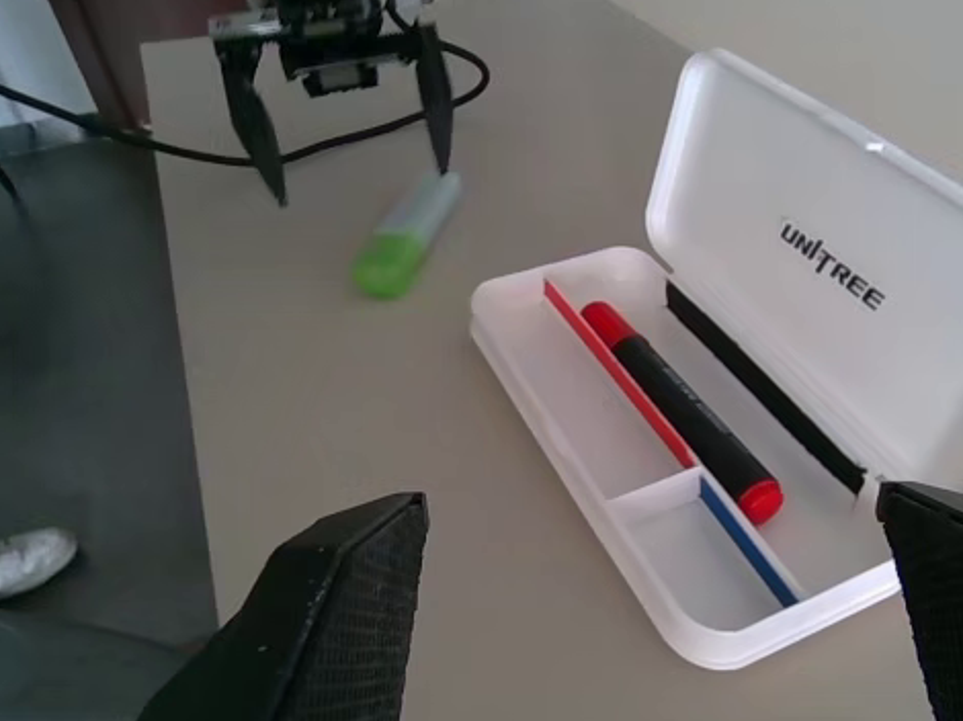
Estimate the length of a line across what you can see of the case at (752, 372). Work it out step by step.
True size ≈ 14.6 cm
Endpoints: (599, 537), (937, 175)
Apparent size = √((937 - 599)² + (537 - 175)²) = 495 px
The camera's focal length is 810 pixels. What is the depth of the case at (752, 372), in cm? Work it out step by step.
Distance from the camera = focal length · true size / apparent size = 810 · 14.6 / 495 = 23.9 cm
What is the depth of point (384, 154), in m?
0.47
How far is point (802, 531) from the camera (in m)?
0.27
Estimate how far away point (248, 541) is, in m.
0.27
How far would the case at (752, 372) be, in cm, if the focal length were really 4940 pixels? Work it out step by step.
Distance from the camera = focal length · true size / apparent size = 4940 · 14.6 / 495 = 145.7 cm
